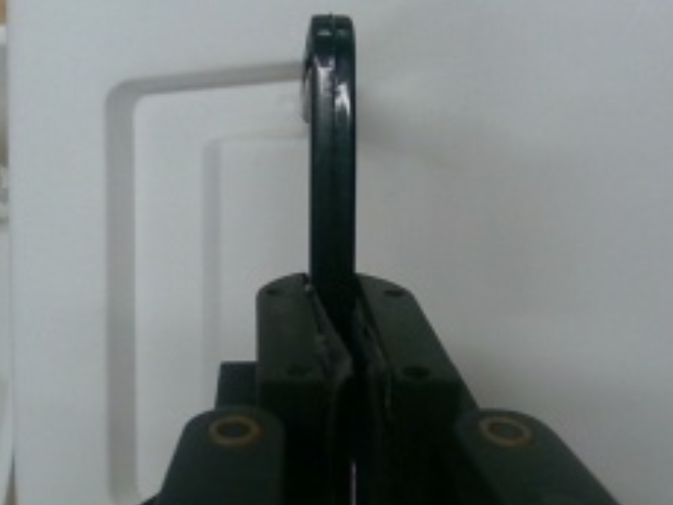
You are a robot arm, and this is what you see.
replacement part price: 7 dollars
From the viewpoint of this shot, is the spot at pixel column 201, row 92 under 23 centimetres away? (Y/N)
Y.
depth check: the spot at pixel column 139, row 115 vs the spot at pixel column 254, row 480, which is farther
The spot at pixel column 139, row 115 lies farther out.
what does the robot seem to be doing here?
it looks like it's gripping a thin black piece and holding or moving it over a white surface.
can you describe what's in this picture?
a dark gripper is closed around a thin, glossy black object with a rounded top. behind it is a plain white surface with a recessed, stepped outline on the left side.
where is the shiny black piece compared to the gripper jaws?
it's between the two jaws, sticking out past their tips.
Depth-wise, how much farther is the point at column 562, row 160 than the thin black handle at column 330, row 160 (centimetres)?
Depth difference is 5.7 centimetres.
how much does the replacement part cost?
it costs 7 dollars.
